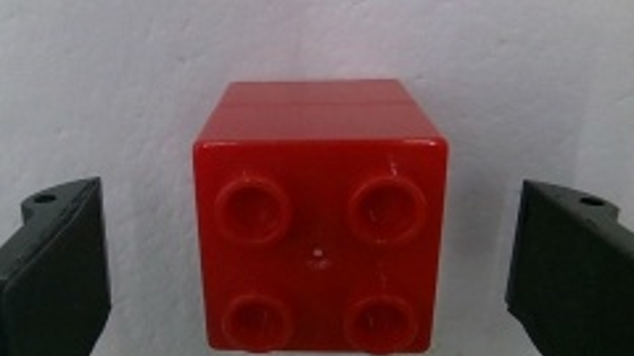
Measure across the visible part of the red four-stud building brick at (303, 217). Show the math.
Actual size ≈ 3.0 cm
Edges: (199, 217), (442, 217)
Apparent size = 442 - 199 = 243 px
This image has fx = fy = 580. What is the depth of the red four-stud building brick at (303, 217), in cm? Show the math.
Distance from the camera = focal length × actual size / apparent size = 580 × 3.0 / 243 = 7.2 cm
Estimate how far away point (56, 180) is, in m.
0.118
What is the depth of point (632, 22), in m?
0.098
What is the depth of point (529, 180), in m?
0.108
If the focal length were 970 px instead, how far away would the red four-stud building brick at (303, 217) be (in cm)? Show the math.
Distance from the camera = focal length × actual size / apparent size = 970 × 3.0 / 243 = 12.0 cm
